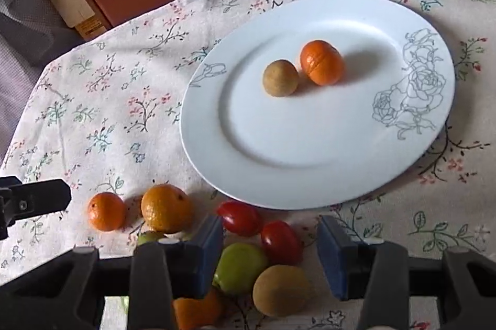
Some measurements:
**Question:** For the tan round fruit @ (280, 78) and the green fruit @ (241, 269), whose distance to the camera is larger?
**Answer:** tan round fruit

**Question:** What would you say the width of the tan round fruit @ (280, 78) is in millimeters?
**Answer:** 26

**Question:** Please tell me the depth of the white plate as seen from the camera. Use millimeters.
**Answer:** 266

